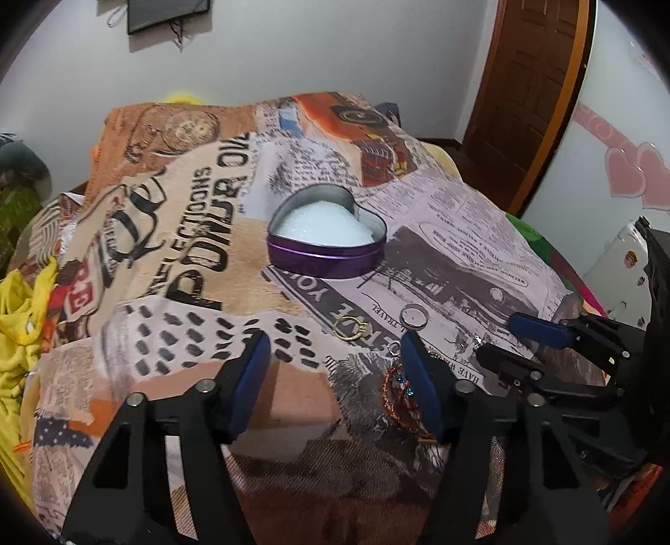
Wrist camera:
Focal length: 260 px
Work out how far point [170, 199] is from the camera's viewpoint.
248mm
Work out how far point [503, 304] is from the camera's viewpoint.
191mm
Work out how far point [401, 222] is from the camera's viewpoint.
270mm
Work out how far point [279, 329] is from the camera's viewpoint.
161mm
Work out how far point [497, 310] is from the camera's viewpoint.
188mm
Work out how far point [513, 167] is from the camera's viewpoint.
1450mm
